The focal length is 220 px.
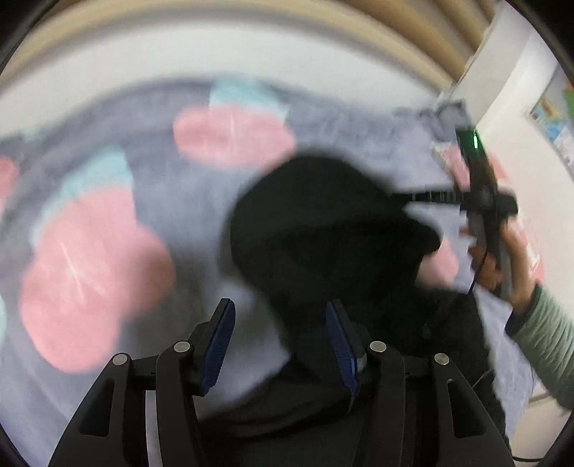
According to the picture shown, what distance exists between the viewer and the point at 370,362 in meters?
0.070

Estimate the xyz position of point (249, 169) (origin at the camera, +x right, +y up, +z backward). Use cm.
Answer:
(-4.9, 11.7, -32.4)

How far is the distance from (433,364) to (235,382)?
0.621 feet

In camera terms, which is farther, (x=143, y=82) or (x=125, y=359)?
(x=143, y=82)

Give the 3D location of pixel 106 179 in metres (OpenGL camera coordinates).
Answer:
(-0.240, 0.090, -0.224)

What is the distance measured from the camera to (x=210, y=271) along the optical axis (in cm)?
23.0

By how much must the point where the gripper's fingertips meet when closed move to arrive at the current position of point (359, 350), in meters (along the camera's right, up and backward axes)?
(0.029, -0.005, 0.057)

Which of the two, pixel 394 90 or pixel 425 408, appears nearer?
pixel 425 408

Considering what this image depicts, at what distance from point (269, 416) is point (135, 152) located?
1.234ft

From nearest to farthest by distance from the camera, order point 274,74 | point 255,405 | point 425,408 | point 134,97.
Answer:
point 425,408 → point 255,405 → point 134,97 → point 274,74

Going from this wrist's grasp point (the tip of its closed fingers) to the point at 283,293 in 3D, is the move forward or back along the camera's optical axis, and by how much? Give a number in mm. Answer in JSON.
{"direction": "forward", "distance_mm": 82}

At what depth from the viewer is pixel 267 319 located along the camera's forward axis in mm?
229

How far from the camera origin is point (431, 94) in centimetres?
52.9

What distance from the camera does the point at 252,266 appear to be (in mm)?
217

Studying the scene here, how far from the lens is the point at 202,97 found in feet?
1.114

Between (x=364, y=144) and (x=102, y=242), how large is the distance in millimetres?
540

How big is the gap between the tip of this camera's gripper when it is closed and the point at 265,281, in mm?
86

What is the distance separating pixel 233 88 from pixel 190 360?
1.601 feet

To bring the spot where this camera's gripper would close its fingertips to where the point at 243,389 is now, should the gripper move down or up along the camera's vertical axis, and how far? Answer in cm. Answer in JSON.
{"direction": "down", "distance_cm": 10.9}

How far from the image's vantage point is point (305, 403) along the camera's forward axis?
0.184 m

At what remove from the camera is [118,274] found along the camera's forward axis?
190mm

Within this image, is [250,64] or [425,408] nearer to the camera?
[425,408]

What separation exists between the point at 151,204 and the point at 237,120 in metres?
0.232

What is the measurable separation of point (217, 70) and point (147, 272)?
428 millimetres

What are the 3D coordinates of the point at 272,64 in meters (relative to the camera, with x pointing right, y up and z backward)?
(-0.021, 0.407, -0.375)

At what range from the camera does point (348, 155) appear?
1.398 feet

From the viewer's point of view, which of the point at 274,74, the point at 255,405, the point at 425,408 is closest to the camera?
the point at 425,408
